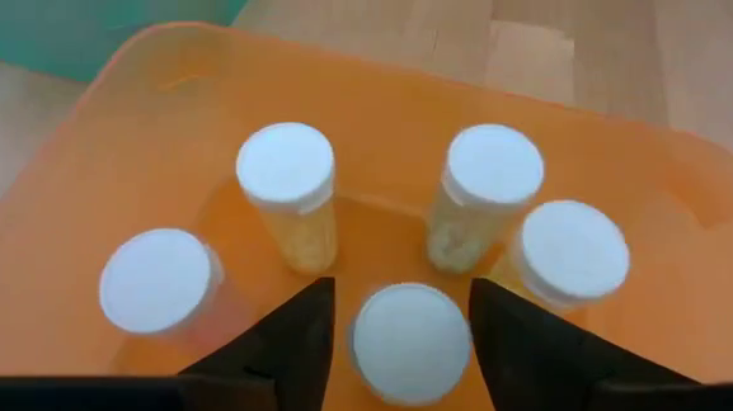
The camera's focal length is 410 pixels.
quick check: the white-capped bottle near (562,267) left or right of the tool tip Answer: Right.
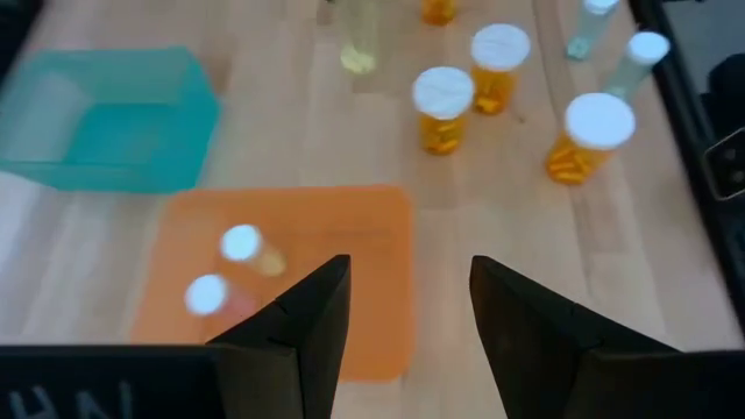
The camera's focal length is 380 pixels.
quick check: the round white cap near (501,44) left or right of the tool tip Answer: Right.
